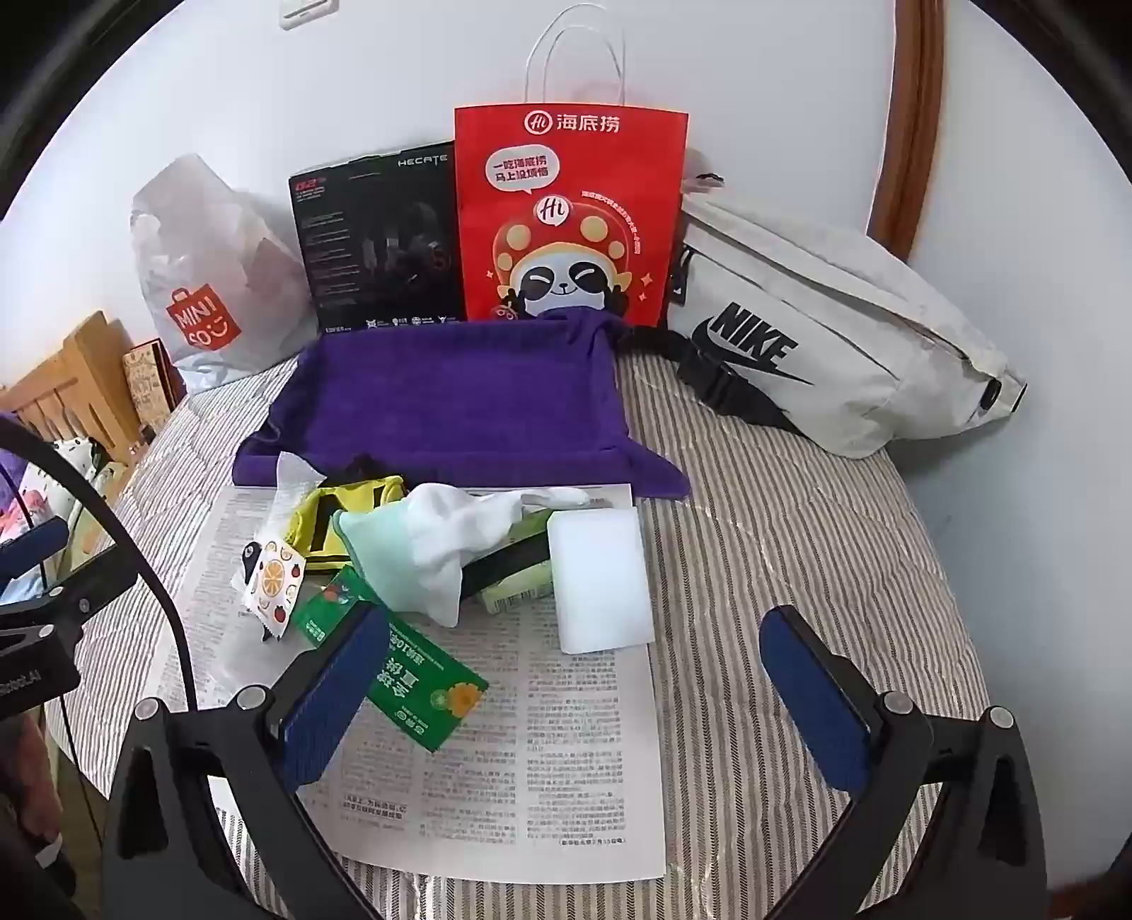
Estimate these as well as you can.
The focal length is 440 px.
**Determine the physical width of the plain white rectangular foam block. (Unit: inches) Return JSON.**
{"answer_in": 2.1}

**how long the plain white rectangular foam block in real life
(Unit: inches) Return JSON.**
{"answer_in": 3.2}

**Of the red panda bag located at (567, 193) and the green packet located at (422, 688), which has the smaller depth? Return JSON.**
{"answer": "green packet"}

